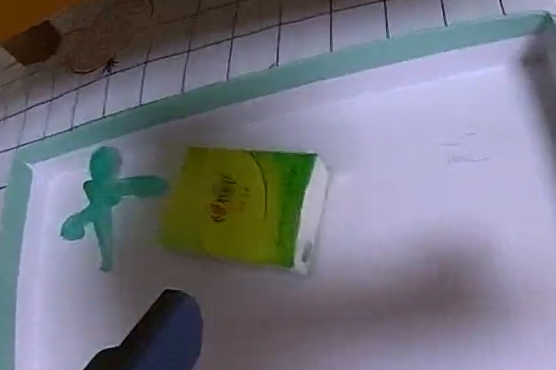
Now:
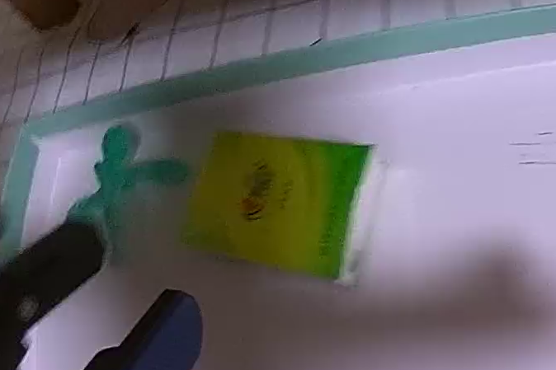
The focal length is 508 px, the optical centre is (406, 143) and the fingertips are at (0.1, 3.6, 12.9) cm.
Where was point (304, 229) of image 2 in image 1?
[262, 228]
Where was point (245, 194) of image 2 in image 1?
[213, 200]
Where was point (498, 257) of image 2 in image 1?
[435, 245]
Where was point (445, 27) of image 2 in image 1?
[381, 46]
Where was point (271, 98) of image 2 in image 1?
[232, 117]
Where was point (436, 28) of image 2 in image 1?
[374, 47]
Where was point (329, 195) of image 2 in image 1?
[280, 198]
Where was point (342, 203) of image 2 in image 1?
[293, 204]
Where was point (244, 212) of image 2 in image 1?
[213, 216]
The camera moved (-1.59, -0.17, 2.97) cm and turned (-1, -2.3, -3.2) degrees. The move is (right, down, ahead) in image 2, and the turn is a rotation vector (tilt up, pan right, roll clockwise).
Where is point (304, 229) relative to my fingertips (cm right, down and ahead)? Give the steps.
Same point in image 1: (262, 228)
Lens distortion: too large to triangulate
Depth ≈ 16.1 cm
Right of the camera = (x - centre x) * depth / focal length = (304 - 406) * 16.1 / 508 = -3.2 cm
Down from the camera = (y - centre y) * depth / focal length = (229 - 143) * 16.1 / 508 = 2.7 cm
From the fingertips = (right, down, depth) - fingertips = (-3.2, 2.7, 16.1) - (0.1, 3.6, 12.9) = (-3.3, -0.9, 3.2) cm
Between the fingers? no
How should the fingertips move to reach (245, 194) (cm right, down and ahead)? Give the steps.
Same point in image 1: (213, 200)
Lens distortion: too large to triangulate
Depth ≈ 17.0 cm
Right of the camera ≈ -5.6 cm
Down from the camera ≈ 1.7 cm
From the fingertips = (right, down, depth) - fingertips = (-5.6, 1.7, 17.0) - (0.1, 3.6, 12.9) = (-5.7, -1.9, 4.1) cm
Between the fingers? no
